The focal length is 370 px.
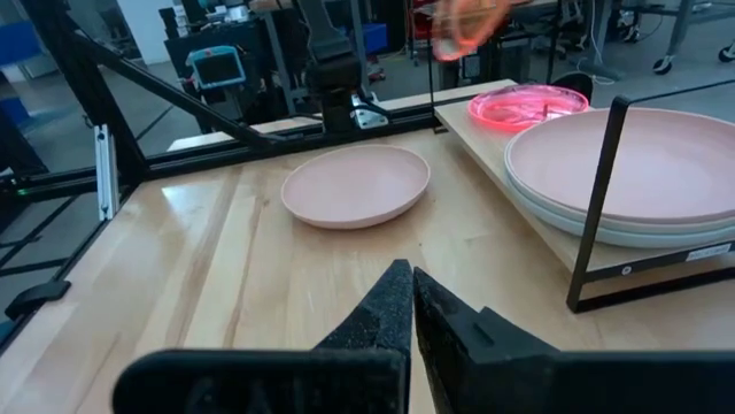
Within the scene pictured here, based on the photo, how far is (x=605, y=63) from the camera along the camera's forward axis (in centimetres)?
324.1

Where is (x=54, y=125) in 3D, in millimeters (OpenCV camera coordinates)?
(-3063, -822, 3599)

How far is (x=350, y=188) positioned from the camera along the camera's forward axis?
1.679 feet

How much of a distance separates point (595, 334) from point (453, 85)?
272.2cm

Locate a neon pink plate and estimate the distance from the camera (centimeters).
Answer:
(528,106), 53.0 centimeters

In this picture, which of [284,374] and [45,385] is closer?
[284,374]

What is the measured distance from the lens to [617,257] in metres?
0.281

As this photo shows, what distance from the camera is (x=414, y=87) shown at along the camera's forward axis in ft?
10.608

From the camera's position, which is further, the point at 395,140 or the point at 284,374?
the point at 395,140

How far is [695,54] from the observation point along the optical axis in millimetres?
3069

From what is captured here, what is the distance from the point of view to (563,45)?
11.667 ft

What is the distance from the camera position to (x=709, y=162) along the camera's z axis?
30.3 centimetres

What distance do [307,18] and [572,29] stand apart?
3793 millimetres

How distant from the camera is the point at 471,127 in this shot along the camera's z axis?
1.700 ft

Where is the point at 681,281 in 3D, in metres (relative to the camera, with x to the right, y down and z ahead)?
(0.261, 0.059, 0.308)

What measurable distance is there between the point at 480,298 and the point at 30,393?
387 millimetres

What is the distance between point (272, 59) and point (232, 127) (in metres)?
2.127

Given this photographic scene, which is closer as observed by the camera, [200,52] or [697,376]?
[697,376]
